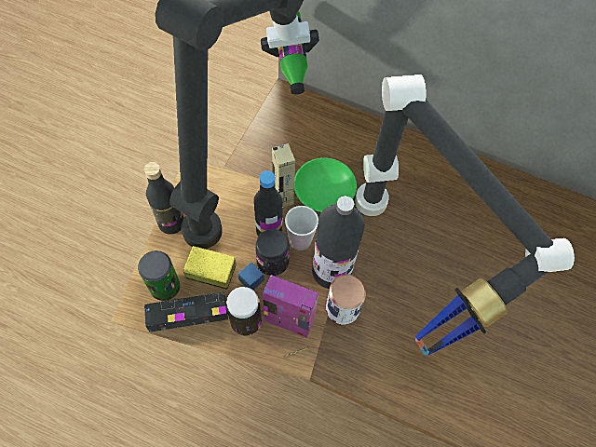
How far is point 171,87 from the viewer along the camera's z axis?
2.49 metres

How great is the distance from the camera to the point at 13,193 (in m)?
2.25

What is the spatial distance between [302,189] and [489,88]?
0.48 metres

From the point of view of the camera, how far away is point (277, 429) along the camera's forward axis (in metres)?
1.89

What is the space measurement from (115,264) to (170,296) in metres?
0.94

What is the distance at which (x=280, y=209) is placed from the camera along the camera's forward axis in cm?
124.3

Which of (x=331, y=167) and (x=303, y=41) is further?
(x=331, y=167)

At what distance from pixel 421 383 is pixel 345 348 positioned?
0.17 m

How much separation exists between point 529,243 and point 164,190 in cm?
70.8

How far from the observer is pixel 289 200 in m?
1.36

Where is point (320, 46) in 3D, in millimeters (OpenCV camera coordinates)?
(55, -428, 1425)

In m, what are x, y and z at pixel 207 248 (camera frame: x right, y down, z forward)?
(-0.203, 0.055, 1.327)

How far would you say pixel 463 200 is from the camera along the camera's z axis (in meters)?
1.41

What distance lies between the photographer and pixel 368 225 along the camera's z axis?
137.1 cm

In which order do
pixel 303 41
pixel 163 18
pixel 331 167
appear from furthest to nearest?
pixel 331 167, pixel 303 41, pixel 163 18

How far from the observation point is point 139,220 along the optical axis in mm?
2209

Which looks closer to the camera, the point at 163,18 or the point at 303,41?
the point at 163,18

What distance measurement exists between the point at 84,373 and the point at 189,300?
36.33 inches

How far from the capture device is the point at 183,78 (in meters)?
0.93

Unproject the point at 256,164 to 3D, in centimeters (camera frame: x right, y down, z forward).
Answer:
(-10.0, -14.3, 143.8)

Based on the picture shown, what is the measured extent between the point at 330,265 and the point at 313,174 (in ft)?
1.01

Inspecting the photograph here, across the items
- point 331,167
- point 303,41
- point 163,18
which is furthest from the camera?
point 331,167
